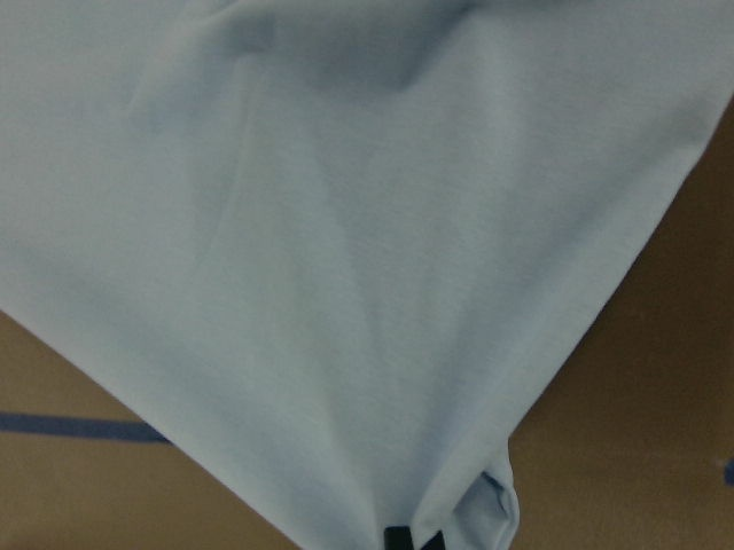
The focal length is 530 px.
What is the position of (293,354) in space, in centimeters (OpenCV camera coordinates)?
(-2.8, 3.0, 19.8)

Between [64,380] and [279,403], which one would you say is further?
[64,380]

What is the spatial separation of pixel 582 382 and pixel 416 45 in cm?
13.2

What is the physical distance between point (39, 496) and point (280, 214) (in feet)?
0.603

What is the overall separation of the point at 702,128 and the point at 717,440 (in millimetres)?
104

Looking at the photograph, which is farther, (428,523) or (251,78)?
(251,78)

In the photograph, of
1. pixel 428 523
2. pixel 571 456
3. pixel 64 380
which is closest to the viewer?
pixel 428 523

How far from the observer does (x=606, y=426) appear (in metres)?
0.187

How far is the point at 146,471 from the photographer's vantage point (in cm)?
23.4

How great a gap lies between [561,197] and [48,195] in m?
0.207

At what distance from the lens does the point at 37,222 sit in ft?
0.745

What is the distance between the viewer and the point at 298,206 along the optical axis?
0.199 meters

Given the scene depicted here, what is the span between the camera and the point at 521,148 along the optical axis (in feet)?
0.594

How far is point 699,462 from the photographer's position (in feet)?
0.594

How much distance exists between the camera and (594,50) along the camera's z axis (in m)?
0.176

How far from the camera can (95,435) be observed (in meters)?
0.238

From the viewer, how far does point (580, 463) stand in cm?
19.0

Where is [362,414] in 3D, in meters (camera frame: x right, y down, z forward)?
(-0.002, 0.050, 0.187)

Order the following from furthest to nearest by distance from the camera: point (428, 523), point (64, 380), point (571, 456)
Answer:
point (64, 380), point (571, 456), point (428, 523)

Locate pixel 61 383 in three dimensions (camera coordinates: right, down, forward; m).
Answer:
(-0.139, 0.050, 0.239)

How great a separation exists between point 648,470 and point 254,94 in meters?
0.198

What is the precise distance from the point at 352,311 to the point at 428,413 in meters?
0.045

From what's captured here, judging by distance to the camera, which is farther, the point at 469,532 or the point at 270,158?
the point at 270,158
